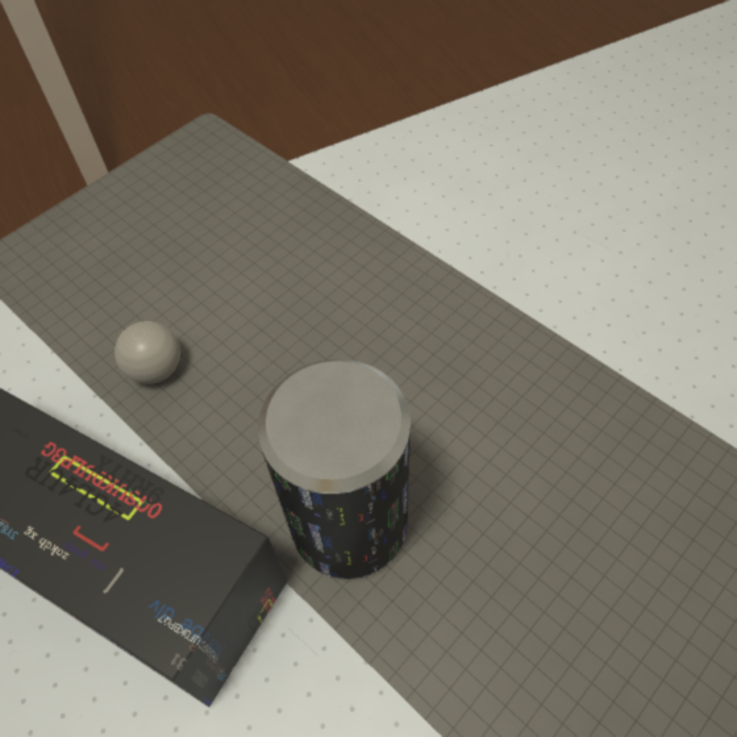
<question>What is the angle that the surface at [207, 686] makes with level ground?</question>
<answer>90 degrees.</answer>
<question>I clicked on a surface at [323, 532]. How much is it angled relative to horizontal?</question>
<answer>90 degrees.</answer>
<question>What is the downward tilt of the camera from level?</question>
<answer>56 degrees.</answer>
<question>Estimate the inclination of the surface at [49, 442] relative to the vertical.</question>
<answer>90 degrees.</answer>
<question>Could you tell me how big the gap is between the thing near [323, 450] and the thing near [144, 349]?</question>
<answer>11.6 cm.</answer>
